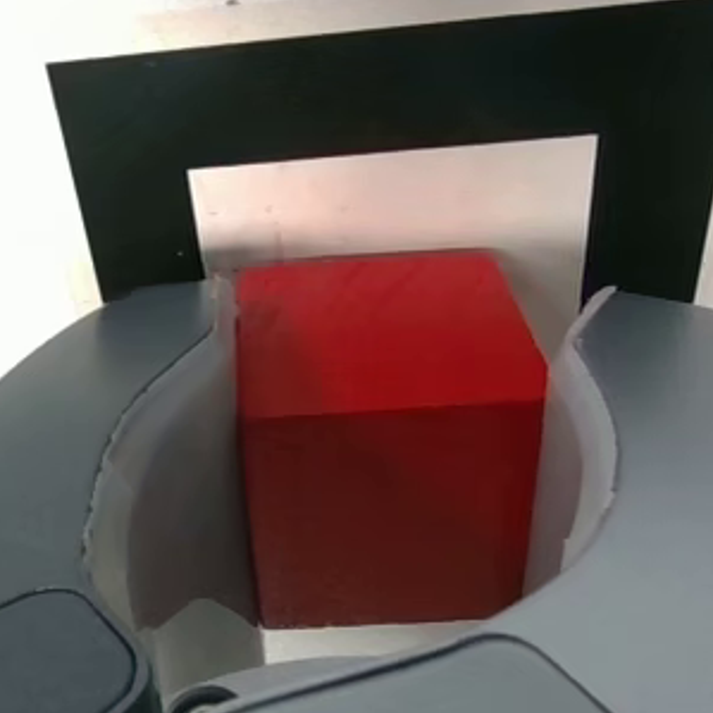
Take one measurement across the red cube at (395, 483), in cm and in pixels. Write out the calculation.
Actual span ≈ 5.5 cm
Edges: (386, 256), (402, 623)
Span in pixels = sqrt((402 - 386)^2 + (623 - 256)^2) = 367 px
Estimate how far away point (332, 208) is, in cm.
14.5
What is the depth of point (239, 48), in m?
0.132
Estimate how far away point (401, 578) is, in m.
0.126
